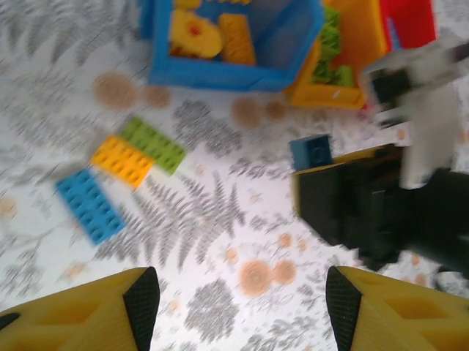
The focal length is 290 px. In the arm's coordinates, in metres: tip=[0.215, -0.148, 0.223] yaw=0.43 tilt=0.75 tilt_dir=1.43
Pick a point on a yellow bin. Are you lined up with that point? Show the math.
Yellow bin: pixel (326, 95)
Where the gripper would land if lowered straight down: (144, 242)
Error right in the picture ≈ 0.205 m
Error up in the picture ≈ 0.173 m
Picture right, in the arm's axes = (cos(yaw), sin(yaw)) = (cos(0.43), sin(0.43)) = (0.909, 0.417)
Picture up, in the arm's axes = (-sin(yaw), cos(yaw)) = (-0.417, 0.909)
Move = error right × picture right + error up × picture up = 0.205 × (0.909, 0.417) + 0.173 × (-0.417, 0.909) = (0.114, 0.243) m
New position = tip + move = (0.215, -0.148) + (0.114, 0.243) = (0.329, 0.095) m
Distance to move = √(0.114² + 0.243²) = 0.268 m
Lined up (within 0.02 m)? 0.268 ≥ 0.02, so no
